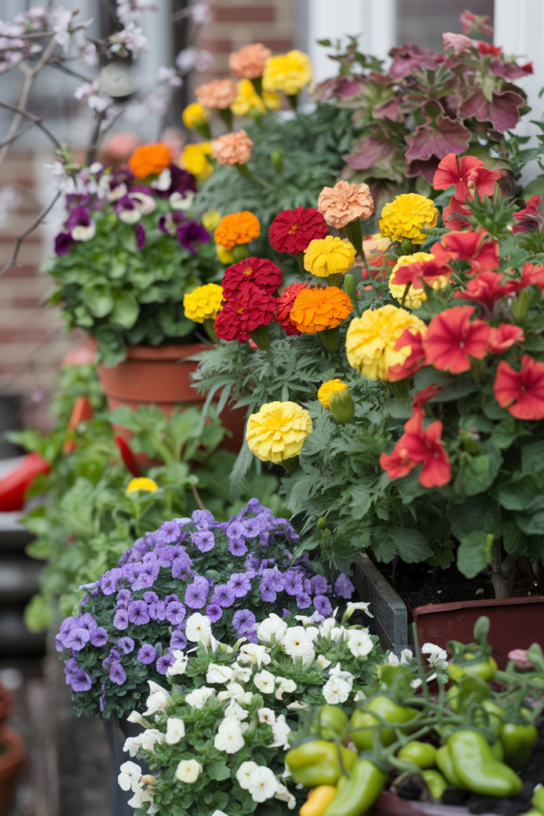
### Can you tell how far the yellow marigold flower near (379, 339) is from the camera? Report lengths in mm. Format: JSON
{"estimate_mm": 1136}

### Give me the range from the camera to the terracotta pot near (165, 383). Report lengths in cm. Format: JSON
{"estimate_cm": 192.8}

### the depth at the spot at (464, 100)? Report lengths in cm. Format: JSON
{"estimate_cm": 157.2}

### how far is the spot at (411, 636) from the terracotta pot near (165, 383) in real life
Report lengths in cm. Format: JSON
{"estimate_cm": 77.9}

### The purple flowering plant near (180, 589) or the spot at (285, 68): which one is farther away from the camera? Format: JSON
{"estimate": "spot at (285, 68)"}

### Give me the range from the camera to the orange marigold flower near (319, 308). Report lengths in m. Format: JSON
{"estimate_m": 1.302}

